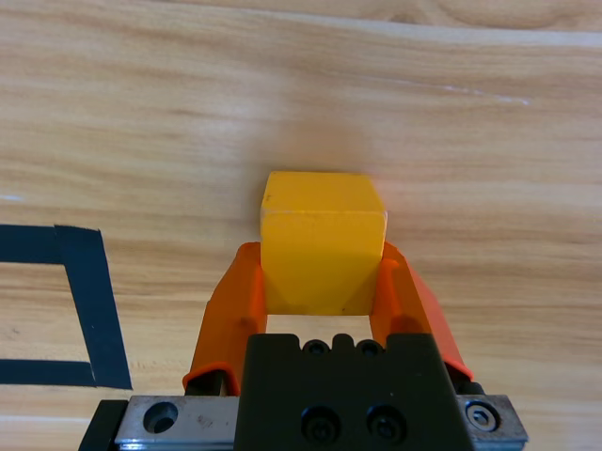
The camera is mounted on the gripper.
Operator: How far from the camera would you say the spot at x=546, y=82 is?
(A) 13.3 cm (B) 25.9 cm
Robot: A
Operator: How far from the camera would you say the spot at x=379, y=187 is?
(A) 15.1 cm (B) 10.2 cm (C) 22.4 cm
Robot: A
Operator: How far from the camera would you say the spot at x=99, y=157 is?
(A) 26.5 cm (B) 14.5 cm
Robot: B
